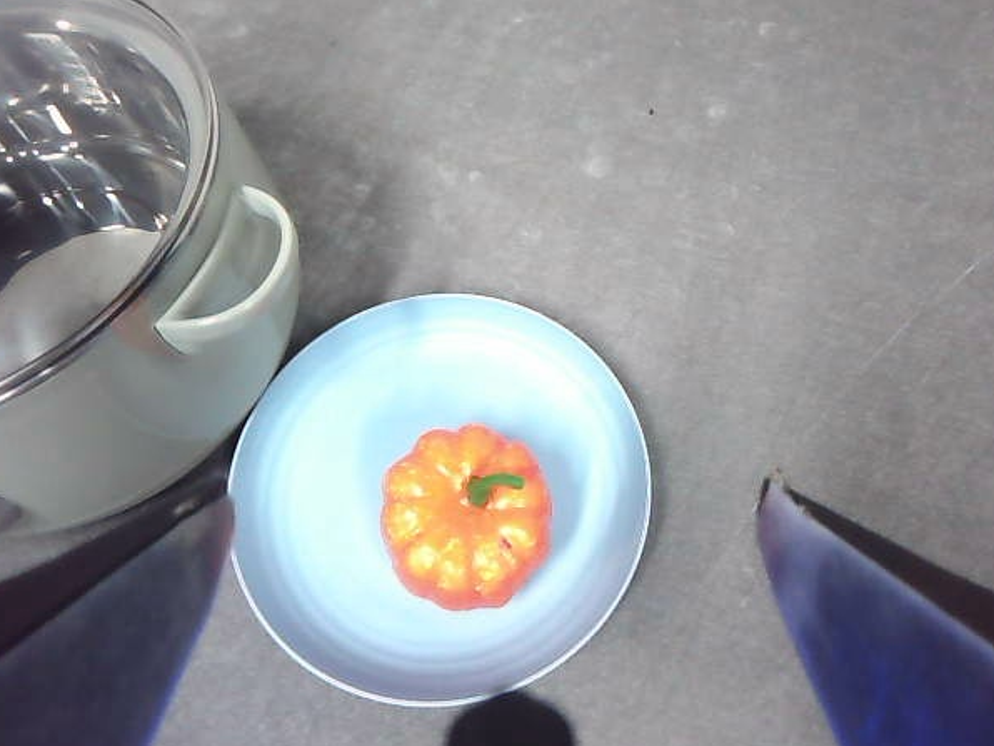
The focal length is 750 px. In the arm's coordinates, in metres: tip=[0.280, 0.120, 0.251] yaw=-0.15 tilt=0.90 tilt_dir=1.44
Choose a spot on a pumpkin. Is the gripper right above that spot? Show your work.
Pumpkin: pixel (466, 514)
Spot straight below the gripper: (501, 673)
Gap right in the picture ≈ -0.014 m
Gap up in the picture ≈ 0.055 m
Picture right, in the arm's axes = (cos(yaw), sin(yaw)) = (cos(-0.15), sin(-0.15)) = (0.989, -0.149)
Picture up, in the arm's axes = (-sin(yaw), cos(yaw)) = (0.149, 0.989)
Move = gap right × picture right + gap up × picture up = -0.014 × (0.989, -0.149) + 0.055 × (0.149, 0.989) = (-0.006, 0.056) m
Target = tip + move = (0.280, 0.120) + (-0.006, 0.056) = (0.274, 0.176) m
Length of the move = √((-0.006)² + 0.056²) = 0.056 m
Lined up (within 0.02 m)? 0.056 ≥ 0.02, so no
